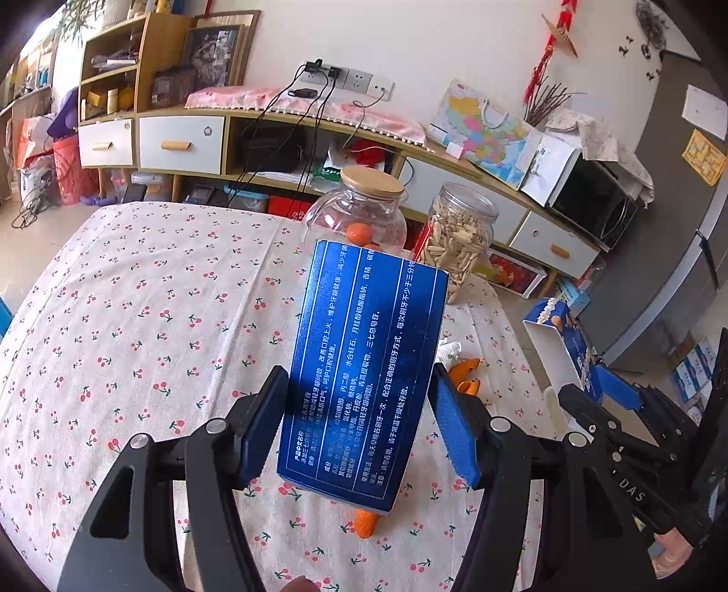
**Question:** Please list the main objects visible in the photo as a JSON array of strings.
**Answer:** ["blue box with white text", "black gripper", "patterned cloth", "transparent jars", "wooden shelf unit", "map", "power outlets", "black cables", "red hanging decoration"]

**Question:** Pixel column 363, row 530 and the crumpled tissue at column 448, row 352: distance? Reply in plain English.
**Answer:** Approximately 199 millimetres.

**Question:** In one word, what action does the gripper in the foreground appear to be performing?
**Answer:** Grasping

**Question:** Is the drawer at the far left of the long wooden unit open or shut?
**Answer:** The drawer at the far left is shut.

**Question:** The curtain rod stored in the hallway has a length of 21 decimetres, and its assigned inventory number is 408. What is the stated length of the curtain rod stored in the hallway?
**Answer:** The stated length of the curtain rod is 21 decimetres.

